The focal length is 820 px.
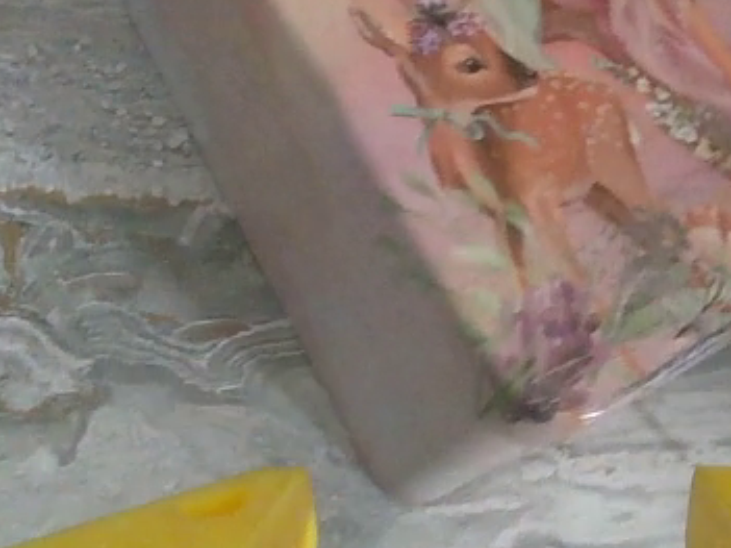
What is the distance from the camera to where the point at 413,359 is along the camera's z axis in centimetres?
15.1

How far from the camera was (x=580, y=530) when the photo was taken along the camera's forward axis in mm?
210

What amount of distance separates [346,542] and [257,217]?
0.260 feet

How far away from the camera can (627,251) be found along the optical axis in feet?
0.469

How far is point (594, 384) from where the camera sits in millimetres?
130

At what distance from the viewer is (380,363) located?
0.168 m

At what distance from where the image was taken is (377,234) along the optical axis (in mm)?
143

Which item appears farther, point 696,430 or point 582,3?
point 696,430

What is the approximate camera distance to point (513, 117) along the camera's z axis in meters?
0.150

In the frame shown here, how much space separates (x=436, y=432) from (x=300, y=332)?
6.2 centimetres

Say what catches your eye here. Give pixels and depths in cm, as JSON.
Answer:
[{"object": "bare table", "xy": [1, 226], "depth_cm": 21.0}, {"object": "pink box", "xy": [584, 59], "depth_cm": 16.1}]

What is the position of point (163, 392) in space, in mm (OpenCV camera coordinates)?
(-46, 27, 203)

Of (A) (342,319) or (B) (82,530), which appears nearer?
(B) (82,530)

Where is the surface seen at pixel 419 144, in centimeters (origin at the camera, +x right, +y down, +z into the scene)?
(1.0, -2.3, 14.3)

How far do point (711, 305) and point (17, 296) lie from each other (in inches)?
6.12

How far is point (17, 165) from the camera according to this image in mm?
217

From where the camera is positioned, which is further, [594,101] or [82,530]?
[594,101]

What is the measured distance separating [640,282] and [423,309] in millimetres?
39
